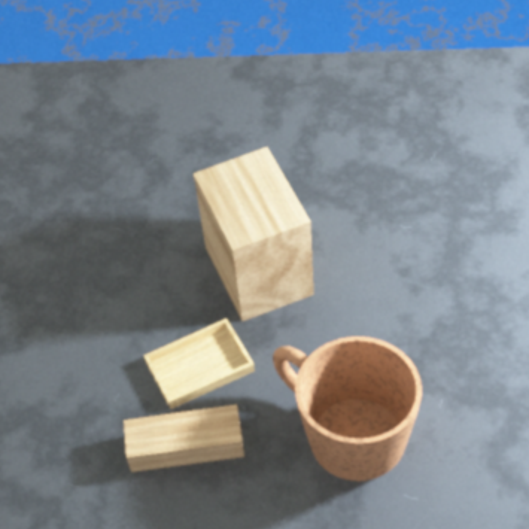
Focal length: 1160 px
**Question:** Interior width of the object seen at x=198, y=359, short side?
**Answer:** 4.2 centimetres

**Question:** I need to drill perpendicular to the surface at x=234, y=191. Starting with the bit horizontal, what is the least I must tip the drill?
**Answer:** 90°

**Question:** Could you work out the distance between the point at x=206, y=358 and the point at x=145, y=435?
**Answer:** 8.8 centimetres

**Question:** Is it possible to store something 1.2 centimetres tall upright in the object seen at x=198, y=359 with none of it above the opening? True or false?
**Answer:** False

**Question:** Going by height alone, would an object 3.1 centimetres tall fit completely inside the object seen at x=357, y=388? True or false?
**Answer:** True

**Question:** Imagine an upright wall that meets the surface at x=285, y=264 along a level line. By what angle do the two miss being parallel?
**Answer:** 0°

